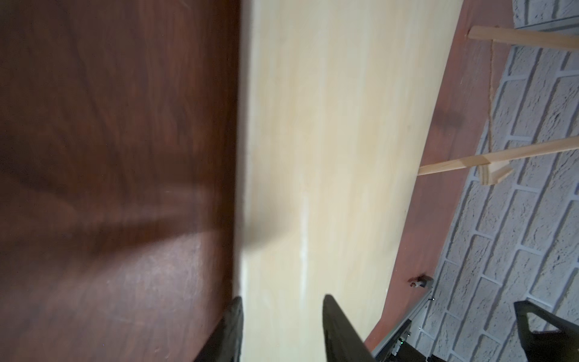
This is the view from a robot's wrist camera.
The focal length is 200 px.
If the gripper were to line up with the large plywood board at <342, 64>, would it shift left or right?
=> right
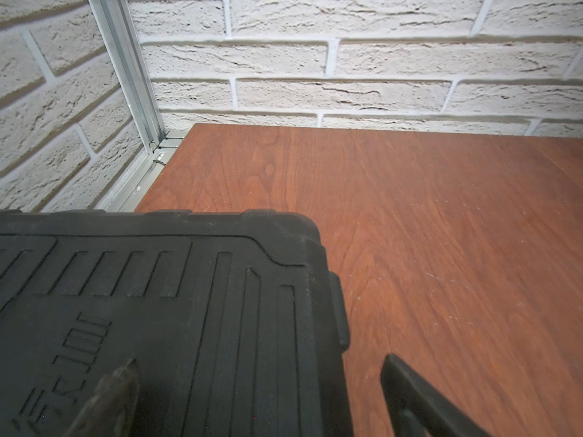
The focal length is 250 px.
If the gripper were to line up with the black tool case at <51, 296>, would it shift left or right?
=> left
